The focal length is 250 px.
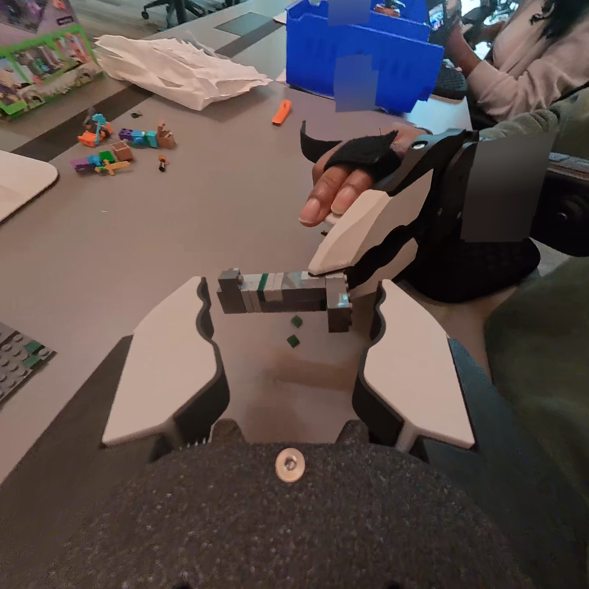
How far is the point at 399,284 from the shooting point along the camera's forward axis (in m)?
0.263

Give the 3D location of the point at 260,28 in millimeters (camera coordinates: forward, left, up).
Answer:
(717, 98, 772)

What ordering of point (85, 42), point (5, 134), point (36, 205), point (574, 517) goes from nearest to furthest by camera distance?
point (574, 517) < point (36, 205) < point (5, 134) < point (85, 42)

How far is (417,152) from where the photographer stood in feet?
0.434

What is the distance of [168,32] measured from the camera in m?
0.591

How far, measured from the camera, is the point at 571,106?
26.0cm

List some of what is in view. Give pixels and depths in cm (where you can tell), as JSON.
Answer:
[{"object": "worktop", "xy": [191, 223], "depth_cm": 27.1}, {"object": "studded grey baseplate", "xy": [19, 357], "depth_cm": 17.7}, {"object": "crumpled white paper bag", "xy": [181, 70], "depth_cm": 38.4}, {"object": "orange brick separator", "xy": [282, 111], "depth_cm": 41.7}, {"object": "blue bin", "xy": [360, 60]}, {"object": "grey brick assembly", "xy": [280, 294], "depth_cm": 12.9}]

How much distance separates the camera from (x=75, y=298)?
0.210 m

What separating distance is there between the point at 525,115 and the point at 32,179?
1.824ft

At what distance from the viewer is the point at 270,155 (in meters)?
0.359

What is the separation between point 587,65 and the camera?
0.587 metres

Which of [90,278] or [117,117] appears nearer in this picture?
[90,278]

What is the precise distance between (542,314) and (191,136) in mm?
460

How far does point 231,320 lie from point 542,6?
1.048 meters

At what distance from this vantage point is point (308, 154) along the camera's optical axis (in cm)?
21.9

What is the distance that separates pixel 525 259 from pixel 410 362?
0.307 meters

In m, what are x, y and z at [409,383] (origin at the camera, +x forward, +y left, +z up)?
(0.070, -0.033, -0.025)

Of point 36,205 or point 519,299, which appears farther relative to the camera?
point 36,205
